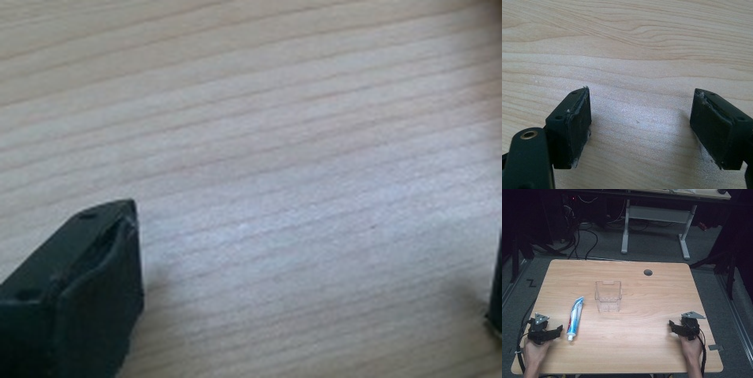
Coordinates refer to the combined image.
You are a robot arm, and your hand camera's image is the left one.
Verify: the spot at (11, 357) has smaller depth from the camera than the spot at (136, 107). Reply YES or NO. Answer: YES.
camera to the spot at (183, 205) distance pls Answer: 11.5 centimetres.
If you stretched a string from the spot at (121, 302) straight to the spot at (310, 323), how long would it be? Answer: It's about 3.9 centimetres.
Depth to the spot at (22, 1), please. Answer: Approximately 14.5 centimetres.
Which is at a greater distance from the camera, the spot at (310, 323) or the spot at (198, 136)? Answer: The spot at (198, 136), it's more distant.
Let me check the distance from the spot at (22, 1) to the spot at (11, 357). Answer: Roughly 11.3 centimetres in a straight line.
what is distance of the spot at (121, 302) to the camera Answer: It's roughly 8.1 centimetres from the lens.
